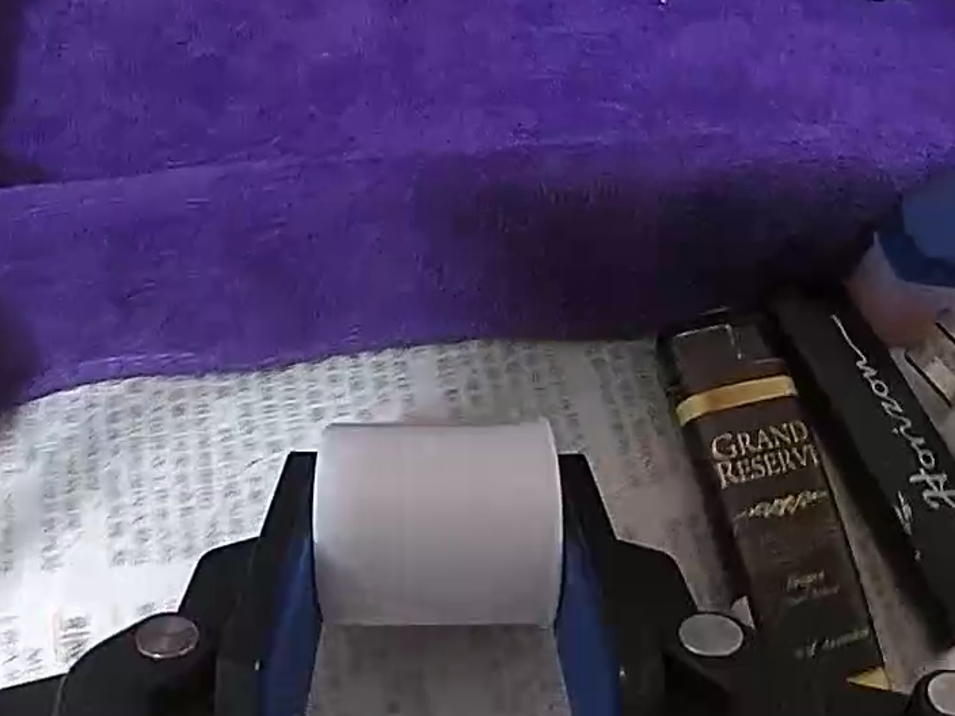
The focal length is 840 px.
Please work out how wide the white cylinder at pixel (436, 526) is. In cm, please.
3.0 cm.

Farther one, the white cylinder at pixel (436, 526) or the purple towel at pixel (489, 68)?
The purple towel.

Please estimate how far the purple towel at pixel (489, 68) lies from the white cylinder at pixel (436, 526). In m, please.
0.123 m.

